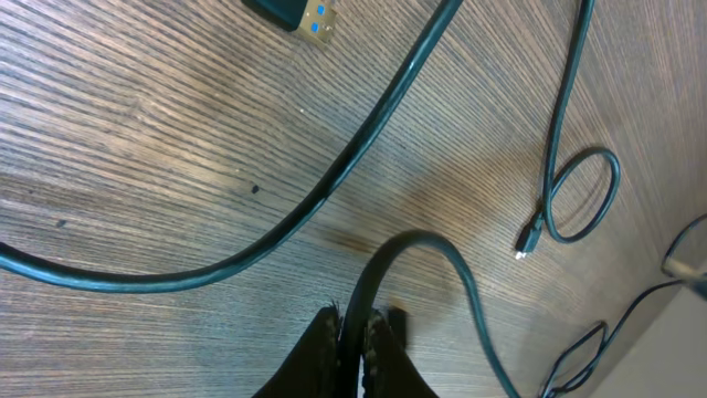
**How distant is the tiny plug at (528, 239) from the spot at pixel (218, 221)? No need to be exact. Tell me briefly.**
Best guess: 220mm.

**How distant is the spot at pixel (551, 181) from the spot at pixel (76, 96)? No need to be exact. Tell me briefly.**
Best guess: 256mm.

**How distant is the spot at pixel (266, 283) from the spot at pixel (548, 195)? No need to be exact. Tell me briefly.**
Best guess: 196mm.

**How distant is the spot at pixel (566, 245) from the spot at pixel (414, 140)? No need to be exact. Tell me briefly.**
Best guess: 231mm.

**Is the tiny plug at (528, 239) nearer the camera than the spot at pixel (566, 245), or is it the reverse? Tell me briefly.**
Looks like the tiny plug at (528, 239).

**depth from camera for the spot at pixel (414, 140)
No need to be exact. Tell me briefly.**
172mm.

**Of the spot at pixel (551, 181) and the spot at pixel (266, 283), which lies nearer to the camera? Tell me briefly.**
Going with the spot at pixel (266, 283).

